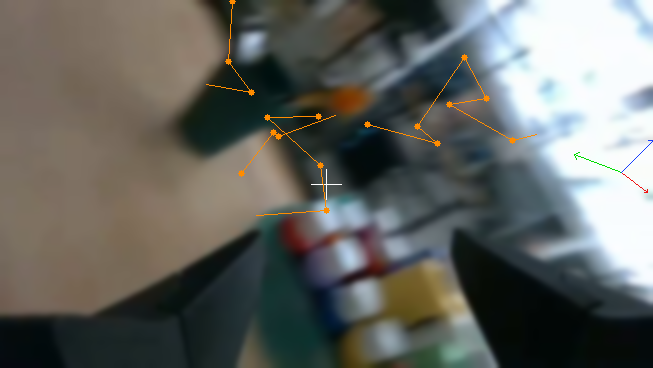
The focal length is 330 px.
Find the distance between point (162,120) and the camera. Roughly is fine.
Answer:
13 in.
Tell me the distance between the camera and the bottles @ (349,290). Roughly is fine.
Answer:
10 in.
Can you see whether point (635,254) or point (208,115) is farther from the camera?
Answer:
Point (635,254).
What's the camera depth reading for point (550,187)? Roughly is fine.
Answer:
98 in.
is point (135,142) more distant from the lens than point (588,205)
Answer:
No.
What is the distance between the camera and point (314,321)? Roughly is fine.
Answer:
10 in.
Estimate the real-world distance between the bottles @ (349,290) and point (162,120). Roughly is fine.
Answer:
9 in.
